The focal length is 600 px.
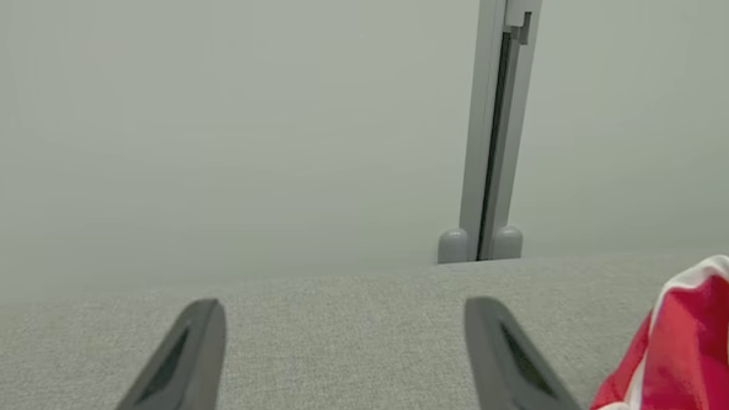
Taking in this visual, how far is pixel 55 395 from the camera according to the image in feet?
1.040

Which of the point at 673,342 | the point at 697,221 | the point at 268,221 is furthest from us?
the point at 697,221

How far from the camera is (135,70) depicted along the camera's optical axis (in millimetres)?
665

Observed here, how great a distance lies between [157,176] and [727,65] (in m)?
0.697

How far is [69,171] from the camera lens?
27.46 inches

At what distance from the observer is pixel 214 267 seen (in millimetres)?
769

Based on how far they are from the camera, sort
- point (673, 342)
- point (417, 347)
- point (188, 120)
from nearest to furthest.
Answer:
point (673, 342)
point (417, 347)
point (188, 120)

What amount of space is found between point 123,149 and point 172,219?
0.100 m

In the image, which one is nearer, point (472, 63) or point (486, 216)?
point (472, 63)

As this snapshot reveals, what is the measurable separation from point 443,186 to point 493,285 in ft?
1.165

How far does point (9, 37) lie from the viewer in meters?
0.633

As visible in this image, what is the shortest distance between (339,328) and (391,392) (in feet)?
0.241

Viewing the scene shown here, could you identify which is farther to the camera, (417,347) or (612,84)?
(612,84)

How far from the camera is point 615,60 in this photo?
28.73 inches

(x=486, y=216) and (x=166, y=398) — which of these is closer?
(x=166, y=398)

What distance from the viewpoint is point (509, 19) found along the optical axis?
70.3 centimetres

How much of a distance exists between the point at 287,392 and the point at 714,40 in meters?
0.686

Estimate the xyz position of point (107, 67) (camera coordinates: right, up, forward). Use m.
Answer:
(-0.274, 0.146, 0.660)

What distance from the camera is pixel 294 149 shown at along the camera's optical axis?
724 millimetres

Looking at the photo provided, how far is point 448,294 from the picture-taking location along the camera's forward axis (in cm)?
41.5

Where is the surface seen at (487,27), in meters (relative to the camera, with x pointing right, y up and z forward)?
(0.138, 0.197, 0.703)

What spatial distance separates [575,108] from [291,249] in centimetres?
39.0

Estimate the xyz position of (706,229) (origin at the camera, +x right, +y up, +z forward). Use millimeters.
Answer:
(475, -35, 837)
